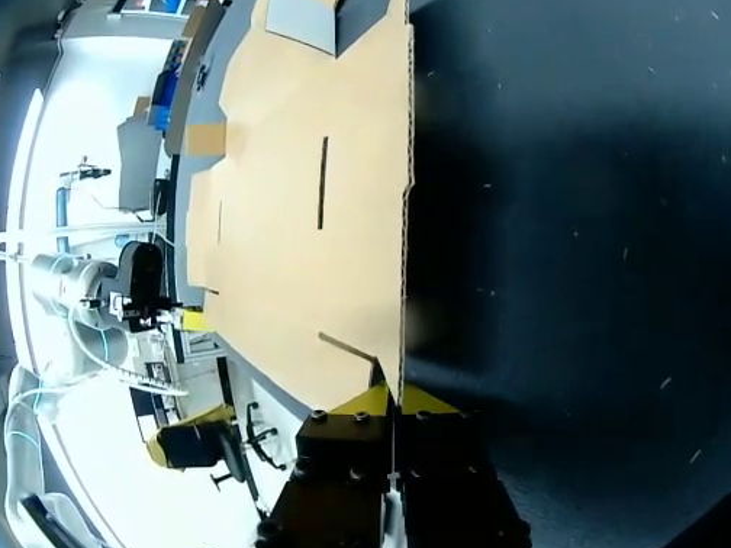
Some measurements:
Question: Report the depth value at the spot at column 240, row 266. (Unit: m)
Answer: around 0.222 m

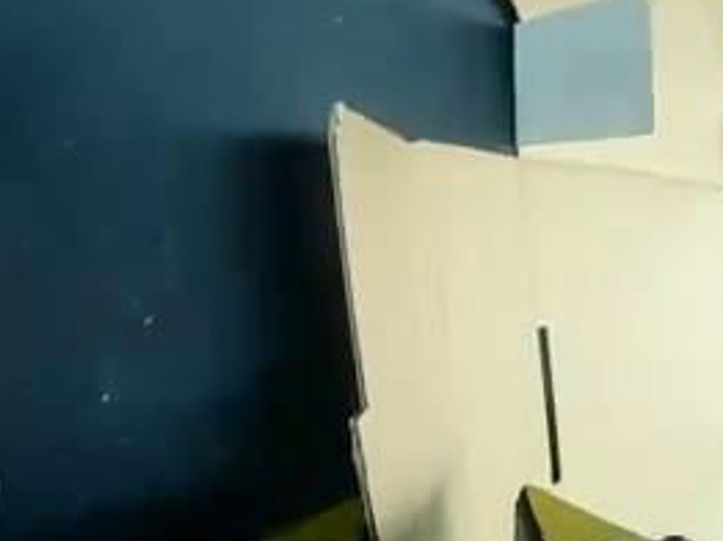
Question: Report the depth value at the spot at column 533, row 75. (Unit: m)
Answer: around 0.145 m

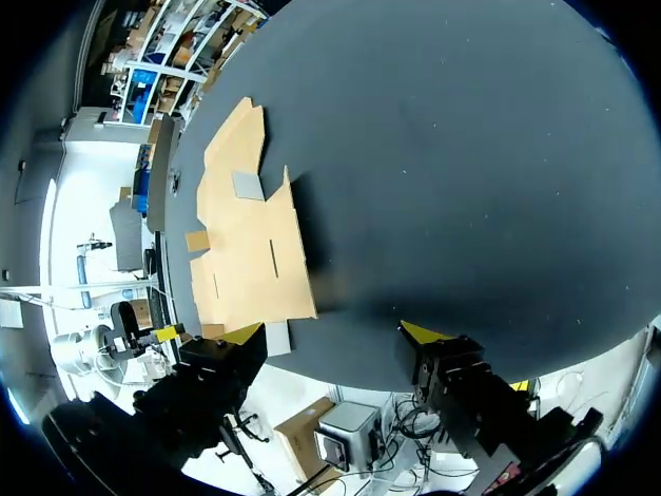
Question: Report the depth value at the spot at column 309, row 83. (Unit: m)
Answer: around 0.208 m

